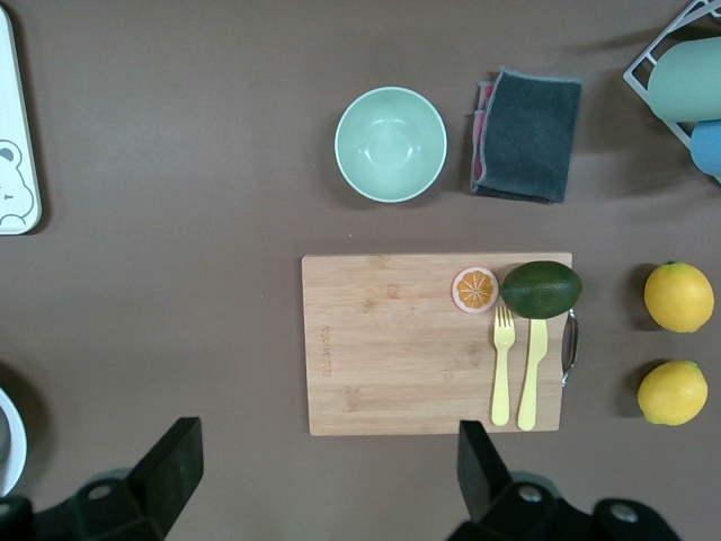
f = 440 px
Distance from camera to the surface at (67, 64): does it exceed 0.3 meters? yes
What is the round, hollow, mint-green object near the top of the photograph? It is a bowl.
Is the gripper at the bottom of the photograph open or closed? The gripper is open.
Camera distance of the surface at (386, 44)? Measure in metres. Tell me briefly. Roughly 0.498 meters from the viewpoint.
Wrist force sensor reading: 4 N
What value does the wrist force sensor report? The wrist force sensor reports 4 N.
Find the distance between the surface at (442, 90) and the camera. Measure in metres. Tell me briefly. The surface at (442, 90) sits about 0.507 meters away.
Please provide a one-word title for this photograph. Kitchenware
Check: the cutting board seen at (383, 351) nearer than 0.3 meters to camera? no
